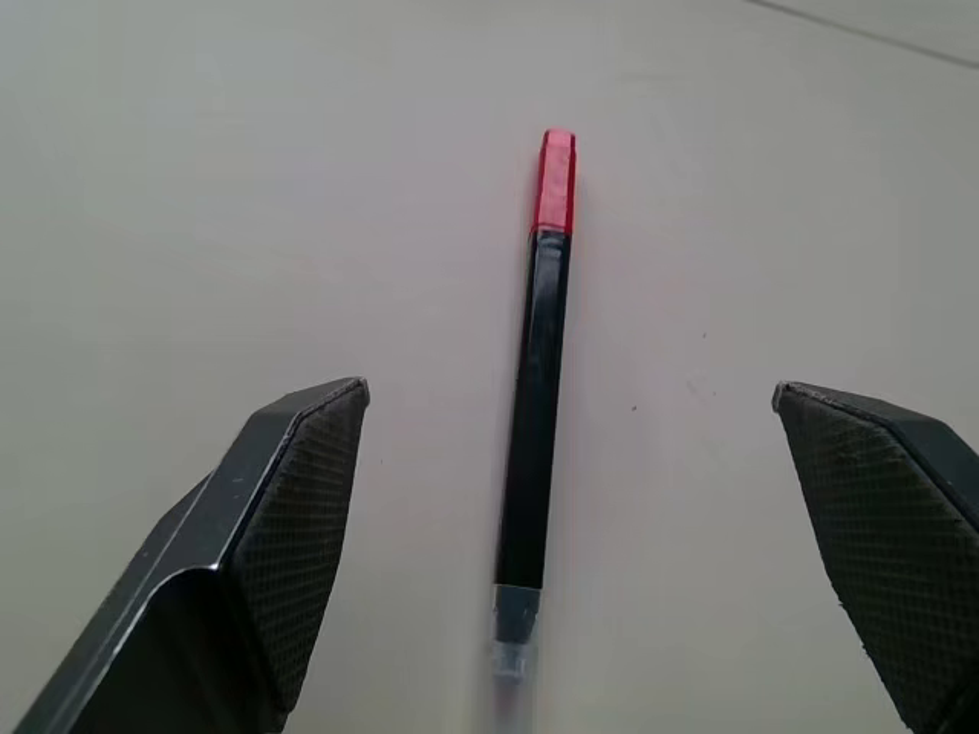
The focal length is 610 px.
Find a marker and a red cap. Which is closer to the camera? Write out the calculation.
Marker: pixel (531, 427), depth ~ 14.5 cm
Red cap: pixel (557, 181), depth ~ 17.2 cm
Compare the depths: 14.5 < 17.2
Closer: marker
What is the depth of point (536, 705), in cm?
13.0
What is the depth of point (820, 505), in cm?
9.0
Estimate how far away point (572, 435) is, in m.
0.155
